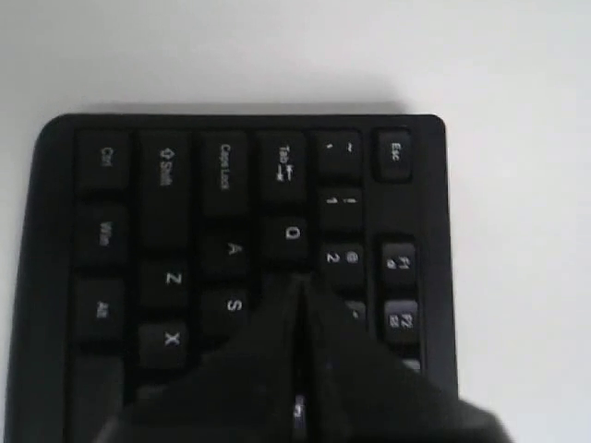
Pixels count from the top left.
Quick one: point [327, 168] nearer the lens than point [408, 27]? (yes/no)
yes
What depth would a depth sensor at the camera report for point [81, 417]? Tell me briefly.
About 13.9 cm.
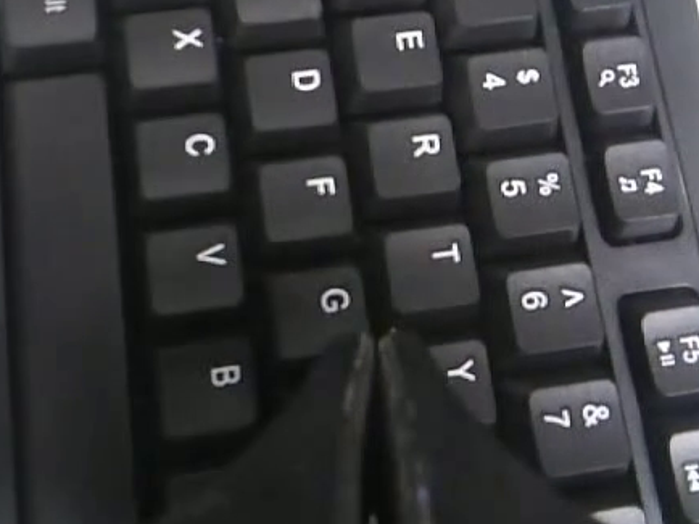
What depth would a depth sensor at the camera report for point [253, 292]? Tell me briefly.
About 13.0 cm.
